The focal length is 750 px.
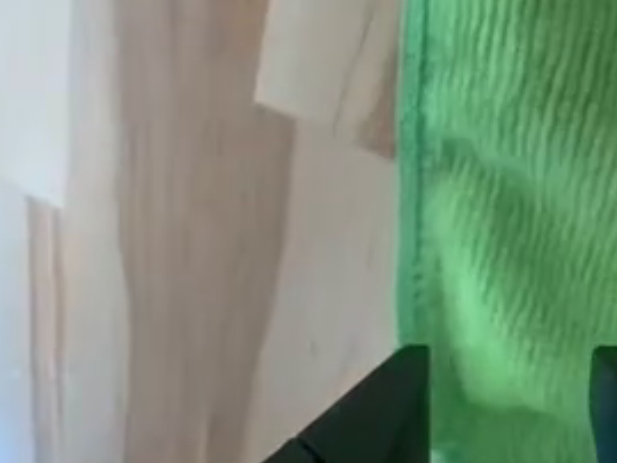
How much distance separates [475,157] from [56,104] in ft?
0.32

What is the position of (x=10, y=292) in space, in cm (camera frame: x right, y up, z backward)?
(-7.7, -1.6, -21.5)

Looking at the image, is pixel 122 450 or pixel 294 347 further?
pixel 122 450

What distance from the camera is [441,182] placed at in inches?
5.25

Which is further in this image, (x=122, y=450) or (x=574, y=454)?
(x=122, y=450)

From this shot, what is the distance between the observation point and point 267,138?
15.3 centimetres

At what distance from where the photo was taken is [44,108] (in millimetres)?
179

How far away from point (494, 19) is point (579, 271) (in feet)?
0.15

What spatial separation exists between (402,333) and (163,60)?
7.3 cm

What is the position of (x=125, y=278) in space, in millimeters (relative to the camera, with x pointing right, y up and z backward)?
(-43, -12, -191)

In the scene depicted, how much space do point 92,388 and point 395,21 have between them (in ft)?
0.45

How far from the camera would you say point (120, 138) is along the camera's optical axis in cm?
17.2

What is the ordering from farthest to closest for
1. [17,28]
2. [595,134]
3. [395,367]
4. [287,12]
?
[17,28] > [287,12] > [595,134] > [395,367]

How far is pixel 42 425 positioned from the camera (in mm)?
235

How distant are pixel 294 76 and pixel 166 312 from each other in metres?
0.07

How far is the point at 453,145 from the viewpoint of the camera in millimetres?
129

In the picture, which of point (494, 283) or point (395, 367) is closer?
point (395, 367)

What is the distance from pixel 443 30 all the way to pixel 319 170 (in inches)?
1.56

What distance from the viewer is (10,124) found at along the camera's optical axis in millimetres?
187

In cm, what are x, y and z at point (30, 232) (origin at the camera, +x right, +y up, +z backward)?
(-6.7, -0.1, -20.0)

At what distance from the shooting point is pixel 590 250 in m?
0.12

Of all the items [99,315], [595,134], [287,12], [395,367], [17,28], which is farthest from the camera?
[99,315]

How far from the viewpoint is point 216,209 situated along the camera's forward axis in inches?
6.58
